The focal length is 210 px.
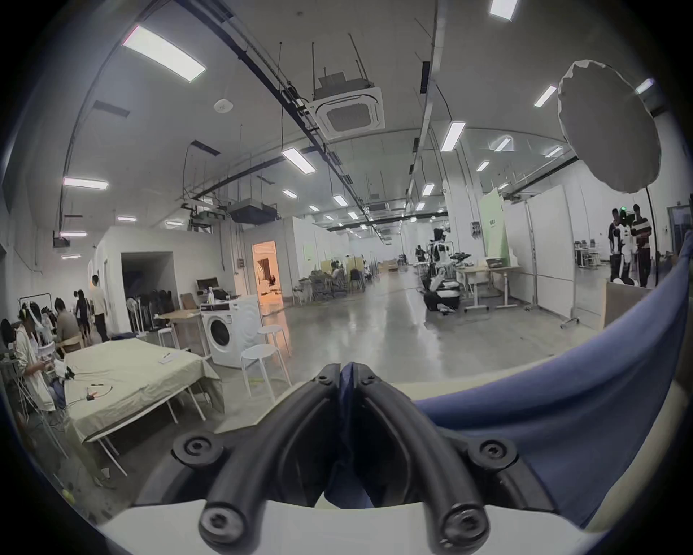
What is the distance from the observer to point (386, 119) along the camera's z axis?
16.127 ft

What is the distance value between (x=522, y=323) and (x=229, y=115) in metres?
7.53

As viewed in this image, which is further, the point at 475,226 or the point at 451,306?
the point at 475,226

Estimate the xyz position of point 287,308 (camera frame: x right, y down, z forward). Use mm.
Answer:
(-1860, 931, 6245)

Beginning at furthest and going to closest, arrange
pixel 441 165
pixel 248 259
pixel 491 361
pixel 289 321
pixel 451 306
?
1. pixel 248 259
2. pixel 441 165
3. pixel 289 321
4. pixel 451 306
5. pixel 491 361

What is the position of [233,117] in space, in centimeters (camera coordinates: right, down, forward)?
(-298.1, -423.6, 377.4)

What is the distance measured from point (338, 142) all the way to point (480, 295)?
6.44 meters

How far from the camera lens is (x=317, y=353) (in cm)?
266.6

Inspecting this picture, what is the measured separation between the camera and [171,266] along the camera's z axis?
5104 mm

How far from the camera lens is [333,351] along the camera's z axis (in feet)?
8.79

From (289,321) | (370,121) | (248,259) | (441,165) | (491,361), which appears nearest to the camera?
(491,361)

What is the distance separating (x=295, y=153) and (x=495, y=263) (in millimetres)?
4395

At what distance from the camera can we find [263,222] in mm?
7296

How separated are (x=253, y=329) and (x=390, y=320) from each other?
2392 mm

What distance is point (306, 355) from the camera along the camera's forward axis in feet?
8.62

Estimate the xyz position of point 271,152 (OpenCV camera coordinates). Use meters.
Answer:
(-2.487, -4.182, 5.694)

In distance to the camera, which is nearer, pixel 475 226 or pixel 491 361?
pixel 491 361

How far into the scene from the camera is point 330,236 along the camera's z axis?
8.52 m

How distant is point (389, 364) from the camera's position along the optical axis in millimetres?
2108

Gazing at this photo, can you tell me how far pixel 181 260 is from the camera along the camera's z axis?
542.7 centimetres

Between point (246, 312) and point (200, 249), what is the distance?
5.84m

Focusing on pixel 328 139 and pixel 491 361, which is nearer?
pixel 491 361

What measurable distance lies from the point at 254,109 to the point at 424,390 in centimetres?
622.2
